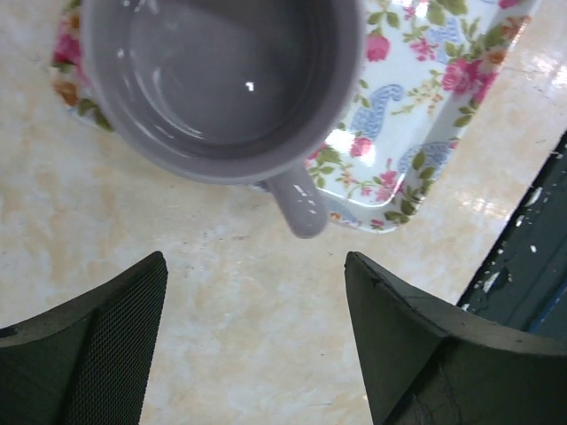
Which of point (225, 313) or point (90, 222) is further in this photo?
point (225, 313)

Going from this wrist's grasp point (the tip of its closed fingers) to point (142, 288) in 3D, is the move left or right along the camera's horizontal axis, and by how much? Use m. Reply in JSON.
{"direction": "left", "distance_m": 0.032}

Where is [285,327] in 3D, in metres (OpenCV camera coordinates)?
(0.001, 0.081, 0.271)

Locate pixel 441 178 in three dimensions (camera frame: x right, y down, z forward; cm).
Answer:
(10.0, -2.2, 25.0)

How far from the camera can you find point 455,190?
0.835 feet

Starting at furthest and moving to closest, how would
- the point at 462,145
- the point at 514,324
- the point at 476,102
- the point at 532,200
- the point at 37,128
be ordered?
1. the point at 514,324
2. the point at 532,200
3. the point at 462,145
4. the point at 476,102
5. the point at 37,128

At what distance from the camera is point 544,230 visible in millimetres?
275

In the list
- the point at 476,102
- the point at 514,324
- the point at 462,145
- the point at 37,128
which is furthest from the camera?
the point at 514,324

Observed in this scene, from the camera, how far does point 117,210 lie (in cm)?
22.0

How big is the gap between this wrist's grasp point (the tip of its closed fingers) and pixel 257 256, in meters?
0.099

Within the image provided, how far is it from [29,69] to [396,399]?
219mm

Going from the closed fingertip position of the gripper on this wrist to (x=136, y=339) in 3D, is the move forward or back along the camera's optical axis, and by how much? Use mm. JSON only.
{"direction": "back", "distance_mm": 41}

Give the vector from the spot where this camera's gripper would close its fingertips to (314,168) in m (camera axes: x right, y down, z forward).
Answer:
(0.029, -0.045, 0.080)

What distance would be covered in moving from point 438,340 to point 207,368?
0.230 metres

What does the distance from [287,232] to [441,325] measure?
0.166 meters

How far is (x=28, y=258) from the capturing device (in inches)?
8.71

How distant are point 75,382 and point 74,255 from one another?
17.9cm

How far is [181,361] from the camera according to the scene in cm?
26.6

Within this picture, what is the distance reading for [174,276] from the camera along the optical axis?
9.53 inches

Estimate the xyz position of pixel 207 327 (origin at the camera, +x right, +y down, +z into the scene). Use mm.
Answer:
(-52, 79, 260)

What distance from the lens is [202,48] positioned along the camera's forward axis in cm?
18.4

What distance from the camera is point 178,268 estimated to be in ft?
0.789

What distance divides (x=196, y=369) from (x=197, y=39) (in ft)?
0.713

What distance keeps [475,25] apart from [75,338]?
24.1cm

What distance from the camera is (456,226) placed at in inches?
10.39

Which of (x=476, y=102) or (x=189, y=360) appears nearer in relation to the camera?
(x=476, y=102)
